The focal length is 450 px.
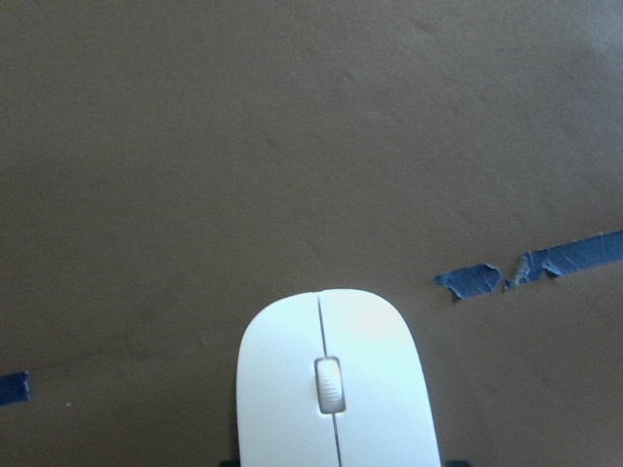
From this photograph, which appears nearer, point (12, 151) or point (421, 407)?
point (421, 407)

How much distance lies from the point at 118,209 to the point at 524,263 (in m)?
0.143

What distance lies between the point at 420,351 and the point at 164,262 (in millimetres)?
93

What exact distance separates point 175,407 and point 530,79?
16.9cm

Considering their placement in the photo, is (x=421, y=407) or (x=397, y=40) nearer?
(x=421, y=407)

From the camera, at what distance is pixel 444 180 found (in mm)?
158

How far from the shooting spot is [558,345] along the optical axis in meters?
0.154

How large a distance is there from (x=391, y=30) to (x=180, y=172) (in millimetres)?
91

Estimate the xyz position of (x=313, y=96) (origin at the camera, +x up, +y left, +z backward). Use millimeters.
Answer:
(50, -1, -161)

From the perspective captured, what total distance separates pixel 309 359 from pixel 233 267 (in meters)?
0.044

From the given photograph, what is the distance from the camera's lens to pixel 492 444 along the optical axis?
152 mm

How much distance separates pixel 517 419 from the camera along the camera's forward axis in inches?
6.00

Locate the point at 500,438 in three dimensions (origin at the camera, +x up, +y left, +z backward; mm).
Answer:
(-68, -64, -152)

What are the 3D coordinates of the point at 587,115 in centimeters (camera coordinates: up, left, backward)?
(4.3, -9.7, -15.9)

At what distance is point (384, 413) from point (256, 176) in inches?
3.46

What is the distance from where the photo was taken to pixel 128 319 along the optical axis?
0.157m

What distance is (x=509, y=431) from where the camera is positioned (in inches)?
5.99

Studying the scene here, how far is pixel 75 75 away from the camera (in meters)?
0.163

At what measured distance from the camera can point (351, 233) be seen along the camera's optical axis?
0.517ft

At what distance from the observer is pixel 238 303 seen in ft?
0.514

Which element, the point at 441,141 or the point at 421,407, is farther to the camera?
the point at 441,141
